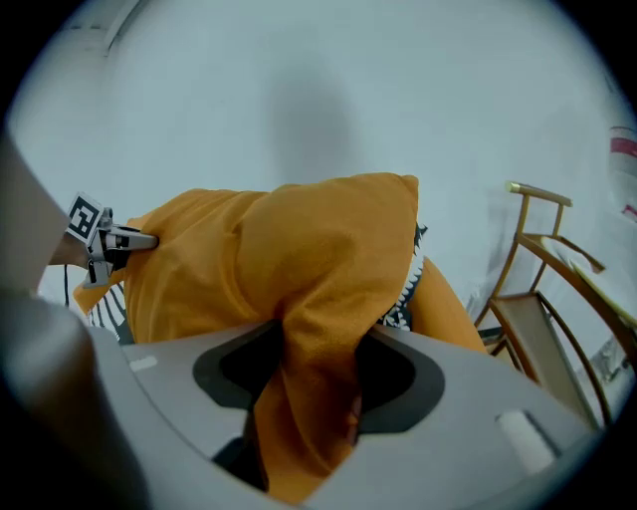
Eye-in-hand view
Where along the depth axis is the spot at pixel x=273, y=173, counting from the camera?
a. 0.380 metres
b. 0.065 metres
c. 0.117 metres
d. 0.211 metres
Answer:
a
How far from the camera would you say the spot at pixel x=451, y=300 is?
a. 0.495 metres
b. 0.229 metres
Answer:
b
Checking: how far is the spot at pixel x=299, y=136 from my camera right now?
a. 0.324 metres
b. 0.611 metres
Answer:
a
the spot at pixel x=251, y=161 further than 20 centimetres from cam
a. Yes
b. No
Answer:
a
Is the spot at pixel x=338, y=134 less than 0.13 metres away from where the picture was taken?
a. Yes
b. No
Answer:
b
